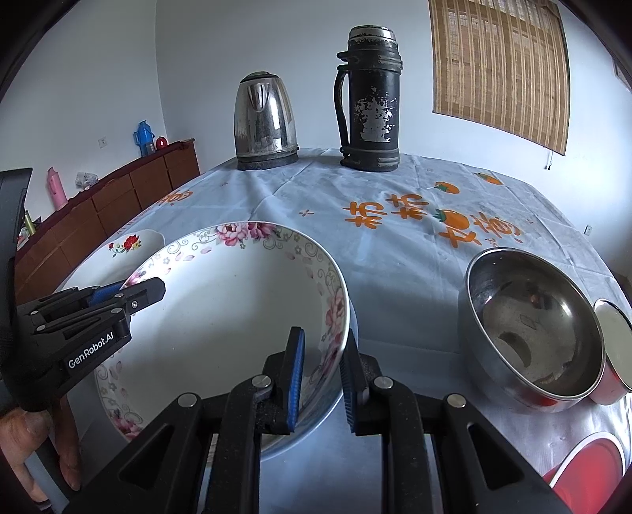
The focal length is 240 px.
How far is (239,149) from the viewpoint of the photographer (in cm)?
52.8

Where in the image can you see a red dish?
(585, 471)

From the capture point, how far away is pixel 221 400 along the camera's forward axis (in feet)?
0.239

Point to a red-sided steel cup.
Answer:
(616, 356)

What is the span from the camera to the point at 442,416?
0.061 m

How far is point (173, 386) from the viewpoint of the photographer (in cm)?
12.7

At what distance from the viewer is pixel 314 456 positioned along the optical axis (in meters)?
0.107

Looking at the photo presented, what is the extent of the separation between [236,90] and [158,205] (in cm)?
181.1

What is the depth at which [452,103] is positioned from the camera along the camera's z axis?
1.184 meters

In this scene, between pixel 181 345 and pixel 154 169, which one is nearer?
pixel 181 345

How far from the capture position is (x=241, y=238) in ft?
0.617

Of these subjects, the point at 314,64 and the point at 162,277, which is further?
the point at 314,64

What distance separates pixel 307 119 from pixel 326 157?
131.6 cm

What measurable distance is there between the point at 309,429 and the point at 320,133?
188.6 centimetres

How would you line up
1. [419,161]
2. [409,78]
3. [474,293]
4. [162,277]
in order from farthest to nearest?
[409,78] > [419,161] > [162,277] > [474,293]

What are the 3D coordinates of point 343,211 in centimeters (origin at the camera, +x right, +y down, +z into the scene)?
(3.4, -8.1, 31.9)

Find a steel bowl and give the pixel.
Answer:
(533, 328)

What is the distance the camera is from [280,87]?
1.453ft

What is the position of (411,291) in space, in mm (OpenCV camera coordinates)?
(82, 17, 202)

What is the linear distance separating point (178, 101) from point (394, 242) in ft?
8.714
